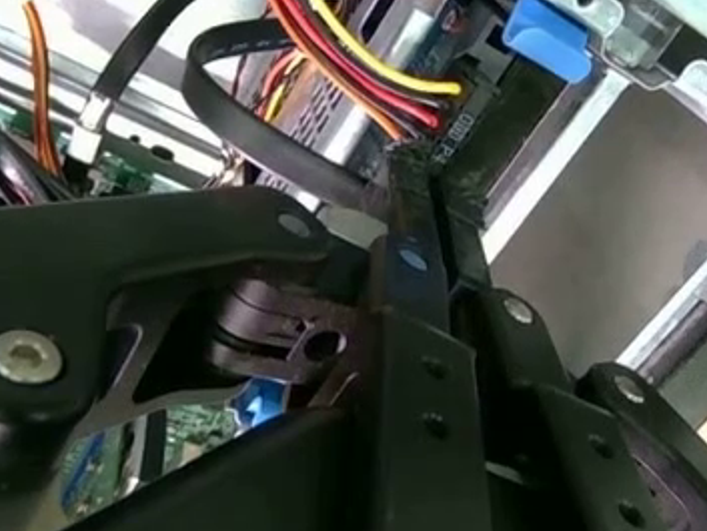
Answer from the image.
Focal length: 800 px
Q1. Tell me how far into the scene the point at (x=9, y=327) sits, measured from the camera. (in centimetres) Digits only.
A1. 7.2

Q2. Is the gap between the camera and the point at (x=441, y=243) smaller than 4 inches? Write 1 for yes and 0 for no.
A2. 0

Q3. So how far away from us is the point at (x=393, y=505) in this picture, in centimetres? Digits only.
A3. 7.0

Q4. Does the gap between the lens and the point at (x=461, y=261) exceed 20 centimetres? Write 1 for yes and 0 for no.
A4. 0

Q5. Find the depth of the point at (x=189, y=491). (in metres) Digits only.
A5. 0.071

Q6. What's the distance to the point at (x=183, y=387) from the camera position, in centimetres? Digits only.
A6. 10.6

